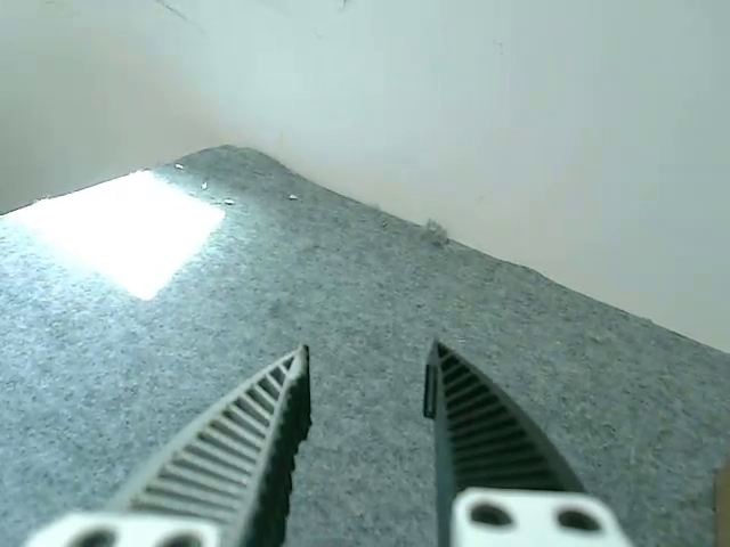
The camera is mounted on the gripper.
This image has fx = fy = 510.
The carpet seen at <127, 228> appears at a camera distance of 44.5 centimeters.
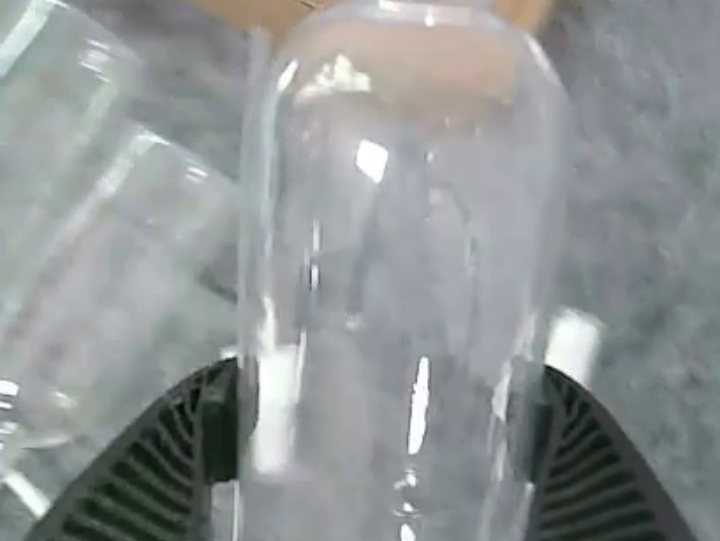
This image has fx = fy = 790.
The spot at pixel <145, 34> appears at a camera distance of 27.8 centimeters.
